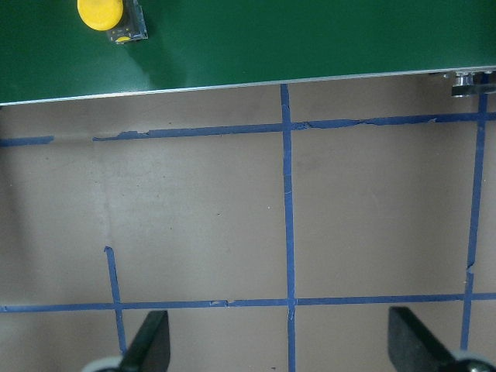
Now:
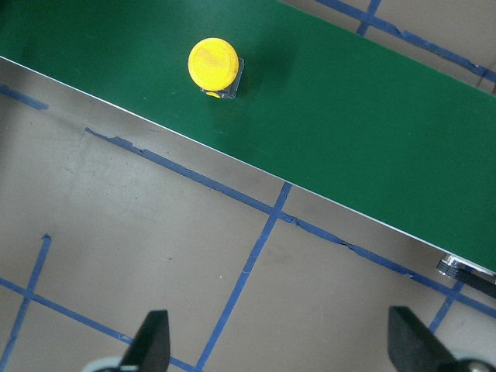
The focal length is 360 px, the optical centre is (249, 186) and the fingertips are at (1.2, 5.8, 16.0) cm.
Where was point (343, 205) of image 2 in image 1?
[340, 77]
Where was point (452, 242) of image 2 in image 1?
[456, 57]
